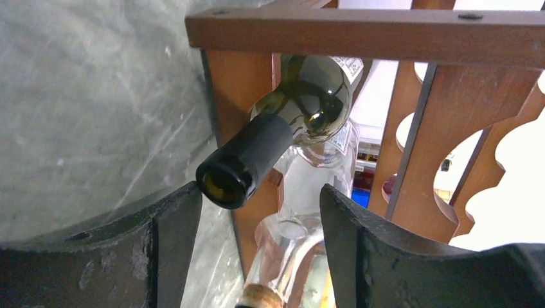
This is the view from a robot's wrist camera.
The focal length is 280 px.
fingertips to the wine rack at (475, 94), forward component along the approach axis only? 0.5 inches more.
Align with the wine rack: left or right? Looks like right.
tool tip to the wine bottle at (303, 110), distance please Estimated at 2.4 inches.
